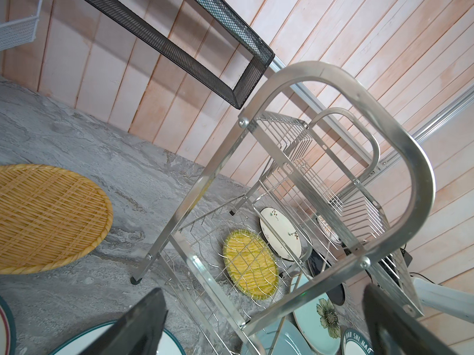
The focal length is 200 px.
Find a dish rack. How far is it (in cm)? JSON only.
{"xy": [230, 316], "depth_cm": 25.3}
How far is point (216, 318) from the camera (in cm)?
38.8
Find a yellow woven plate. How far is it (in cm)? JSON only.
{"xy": [49, 212], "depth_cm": 31.6}
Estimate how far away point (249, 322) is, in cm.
24.8
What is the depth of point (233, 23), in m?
0.393
